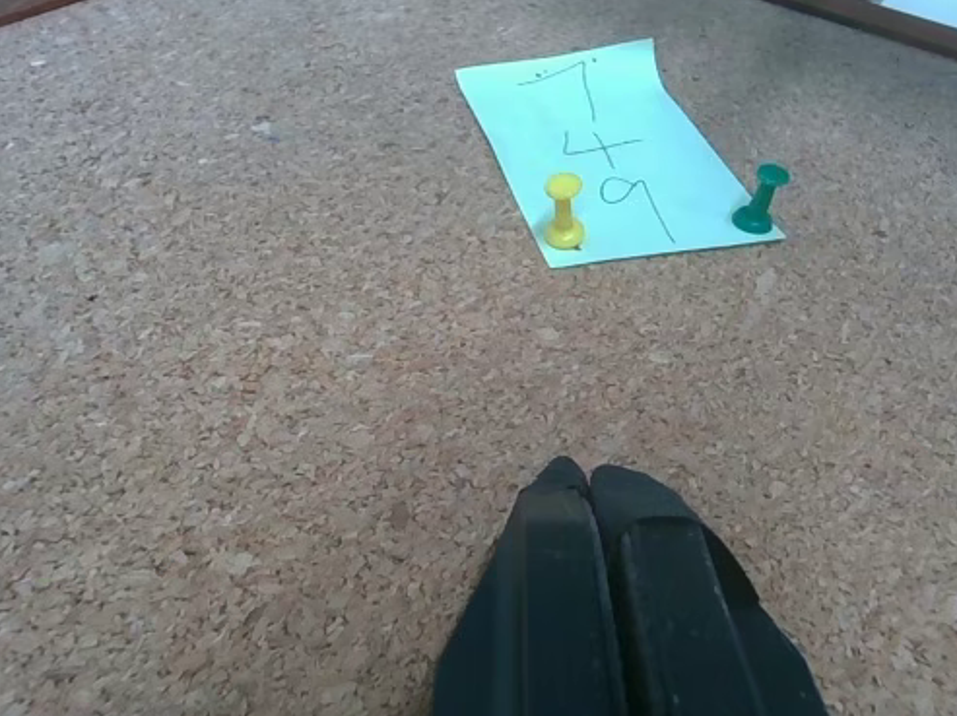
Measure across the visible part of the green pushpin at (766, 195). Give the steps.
True size ≈ 1.4 cm
Opposite edges: (747, 231), (781, 168)
Size in the image = sqrt((781 - 747)^2 + (231 - 168)^2) = 72 px
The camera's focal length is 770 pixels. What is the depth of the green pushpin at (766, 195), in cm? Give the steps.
Depth = focal length * true size / size in the image = 770 * 1.4 / 72 = 15.0 cm
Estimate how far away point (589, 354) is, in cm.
12.9
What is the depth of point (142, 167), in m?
0.151
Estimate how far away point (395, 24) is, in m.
0.205
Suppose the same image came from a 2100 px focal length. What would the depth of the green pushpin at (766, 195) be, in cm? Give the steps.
Depth = focal length * true size / size in the image = 2100 * 1.4 / 72 = 40.8 cm
